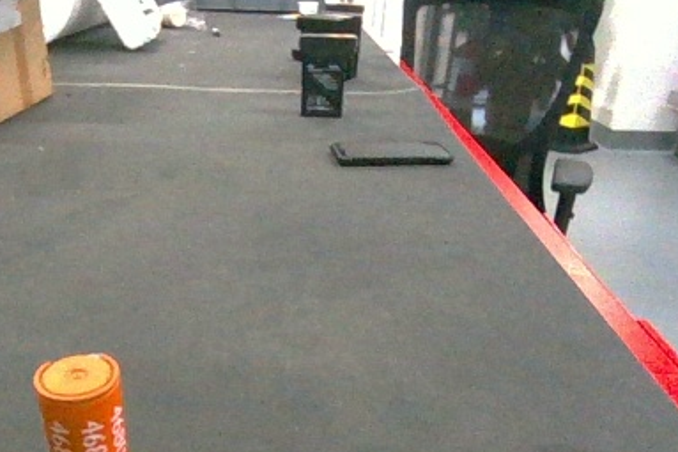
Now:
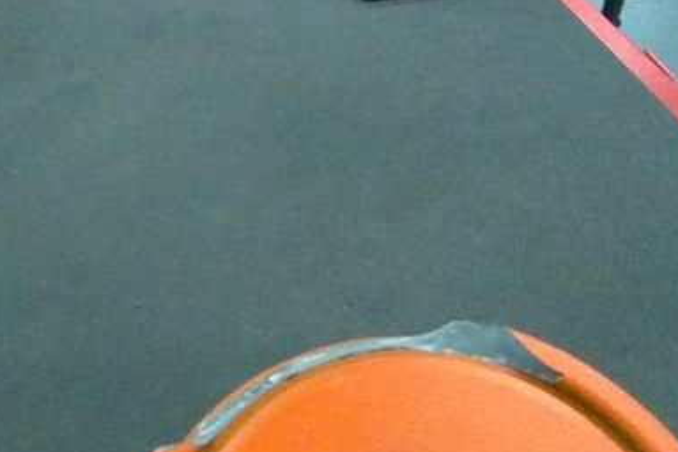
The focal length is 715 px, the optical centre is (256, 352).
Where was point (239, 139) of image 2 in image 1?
[226, 242]
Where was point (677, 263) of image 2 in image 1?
[525, 339]
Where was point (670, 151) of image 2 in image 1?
[541, 275]
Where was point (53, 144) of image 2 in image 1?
[88, 234]
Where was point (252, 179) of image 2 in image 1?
[230, 267]
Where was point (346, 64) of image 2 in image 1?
[316, 204]
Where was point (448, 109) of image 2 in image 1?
[386, 237]
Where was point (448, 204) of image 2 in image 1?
[370, 293]
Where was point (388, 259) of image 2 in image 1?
[318, 320]
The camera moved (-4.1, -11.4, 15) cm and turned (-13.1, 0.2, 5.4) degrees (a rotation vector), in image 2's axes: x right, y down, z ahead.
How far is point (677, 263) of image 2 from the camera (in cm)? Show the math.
Match in image 1: (525, 339)
Lens distortion: small
Corrected for the turn = (525, 339) rotated by (13.1, -0.2, -5.4) degrees = (521, 146)
Disparity in x = 521 - 677 = -156 px
Pixels from centre = 521 - 256 = 265 px
Depth = (focal length * move right - pixels from centre * move ahead) / disparity = (715 * (-4.1) - 265 * 15) / (-156) = (-2931.5 - 3975) / (-156) = -6906.5 / (-156) = 44.3 cm
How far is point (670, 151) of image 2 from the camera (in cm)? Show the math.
Match in image 1: (541, 275)
Lens distortion: small
Corrected for the turn = (541, 275) rotated by (13.1, -0.2, -5.4) degrees = (537, 74)
Disparity in x = 537 - 670 = -133 px
Pixels from centre = 537 - 256 = 281 px
Depth = (focal length * move right - pixels from centre * move ahead) / disparity = (715 * (-4.1) - 281 * 15) / (-133) = (-2931.5 - 4215) / (-133) = -7146.5 / (-133) = 53.7 cm
